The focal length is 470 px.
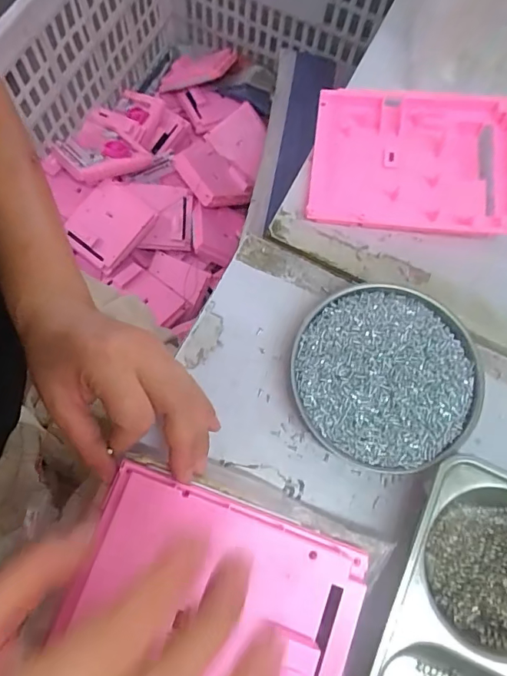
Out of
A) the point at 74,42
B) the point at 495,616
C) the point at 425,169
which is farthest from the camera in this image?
the point at 74,42

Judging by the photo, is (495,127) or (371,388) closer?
(371,388)

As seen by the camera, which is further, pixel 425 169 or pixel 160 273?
pixel 160 273

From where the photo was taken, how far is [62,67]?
90.5cm

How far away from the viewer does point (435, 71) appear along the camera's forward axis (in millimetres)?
443

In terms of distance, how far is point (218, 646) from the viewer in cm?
16.7

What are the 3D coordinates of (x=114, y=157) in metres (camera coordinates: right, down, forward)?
(-0.274, -0.351, 0.920)

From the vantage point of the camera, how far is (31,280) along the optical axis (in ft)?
0.98

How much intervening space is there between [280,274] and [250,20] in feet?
3.08

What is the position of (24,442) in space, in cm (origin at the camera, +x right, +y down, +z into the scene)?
(-18.9, 8.6, 37.9)

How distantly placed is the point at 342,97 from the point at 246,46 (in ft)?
2.86

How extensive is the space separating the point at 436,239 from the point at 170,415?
0.26 metres

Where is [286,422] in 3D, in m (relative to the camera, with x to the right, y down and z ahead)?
(0.024, 0.064, 0.352)

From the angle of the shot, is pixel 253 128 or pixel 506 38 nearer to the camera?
pixel 506 38

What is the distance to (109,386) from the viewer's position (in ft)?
0.86

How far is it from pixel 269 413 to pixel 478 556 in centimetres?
16.7

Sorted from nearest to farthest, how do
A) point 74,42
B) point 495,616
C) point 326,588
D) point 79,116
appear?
1. point 326,588
2. point 495,616
3. point 74,42
4. point 79,116

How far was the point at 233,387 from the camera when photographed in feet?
1.18

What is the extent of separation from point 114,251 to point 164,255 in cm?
10.1

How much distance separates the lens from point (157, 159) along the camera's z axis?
99.2 cm

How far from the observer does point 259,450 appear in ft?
1.13

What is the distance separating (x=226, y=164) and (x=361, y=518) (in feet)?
2.96

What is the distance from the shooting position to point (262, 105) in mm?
1084
